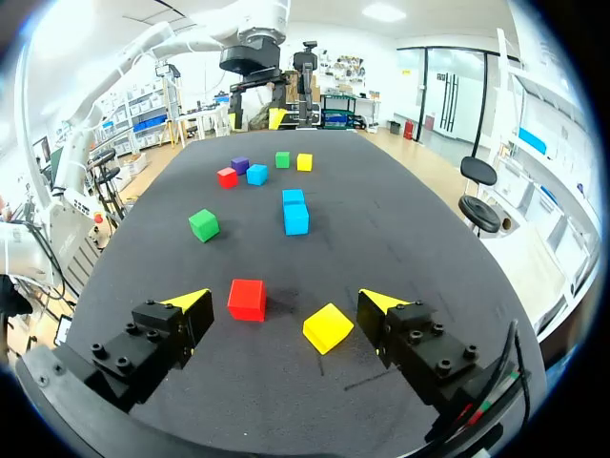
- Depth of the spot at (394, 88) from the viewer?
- 370.1 cm.
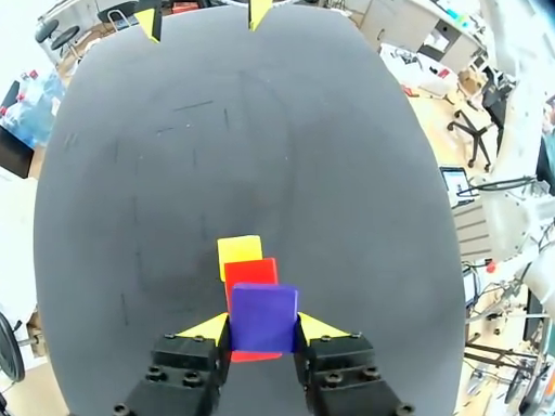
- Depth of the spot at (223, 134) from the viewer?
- 28.1 cm.
